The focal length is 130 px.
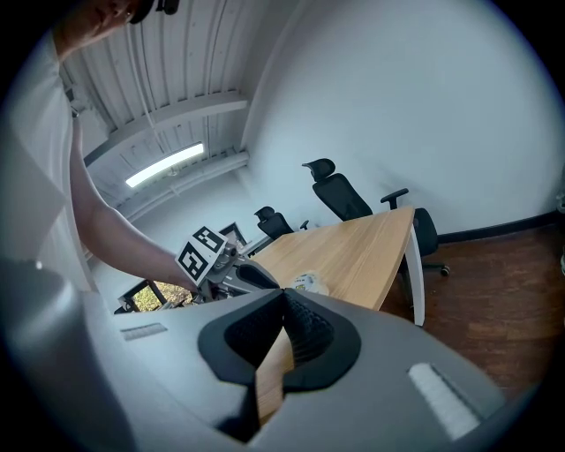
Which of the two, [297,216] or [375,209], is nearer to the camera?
[375,209]

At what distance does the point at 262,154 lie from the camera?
85.69 inches

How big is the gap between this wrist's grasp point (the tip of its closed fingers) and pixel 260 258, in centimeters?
94.8

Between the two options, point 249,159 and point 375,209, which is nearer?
point 375,209

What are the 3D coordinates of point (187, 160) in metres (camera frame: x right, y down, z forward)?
(-1.984, -1.307, 2.238)

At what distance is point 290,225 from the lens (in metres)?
2.583

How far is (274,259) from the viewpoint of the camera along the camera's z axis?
78.5 centimetres

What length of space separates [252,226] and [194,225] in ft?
4.272

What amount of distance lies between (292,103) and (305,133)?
0.387 m

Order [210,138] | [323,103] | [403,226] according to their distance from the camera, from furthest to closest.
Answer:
[210,138] → [323,103] → [403,226]

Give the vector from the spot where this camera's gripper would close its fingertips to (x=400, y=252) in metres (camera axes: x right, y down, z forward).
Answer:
(0.289, 0.015, 0.156)

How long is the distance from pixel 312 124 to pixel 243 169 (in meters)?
2.050

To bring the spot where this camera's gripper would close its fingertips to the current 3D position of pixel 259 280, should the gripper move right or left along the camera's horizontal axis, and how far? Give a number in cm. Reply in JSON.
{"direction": "left", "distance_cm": 4.1}

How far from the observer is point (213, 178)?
2.820 metres

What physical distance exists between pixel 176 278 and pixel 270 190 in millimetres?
2444

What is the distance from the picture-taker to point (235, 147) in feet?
8.529

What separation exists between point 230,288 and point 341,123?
1.465 m

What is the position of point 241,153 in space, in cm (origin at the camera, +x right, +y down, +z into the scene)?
(-89.2, -146.9, 251.6)

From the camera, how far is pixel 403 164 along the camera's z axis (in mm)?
818

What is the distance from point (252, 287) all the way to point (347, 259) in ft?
0.960

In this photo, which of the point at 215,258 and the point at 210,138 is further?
the point at 210,138

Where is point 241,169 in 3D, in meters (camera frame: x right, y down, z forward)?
(-0.974, -1.224, 2.830)

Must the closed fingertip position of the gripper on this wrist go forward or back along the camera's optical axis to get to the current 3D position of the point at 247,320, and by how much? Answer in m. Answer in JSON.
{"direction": "back", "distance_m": 0.041}

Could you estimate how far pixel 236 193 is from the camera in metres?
2.999

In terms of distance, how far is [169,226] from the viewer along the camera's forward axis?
7.632 ft

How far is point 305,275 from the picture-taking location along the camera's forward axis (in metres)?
0.341

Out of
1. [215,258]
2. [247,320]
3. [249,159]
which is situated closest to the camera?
[247,320]
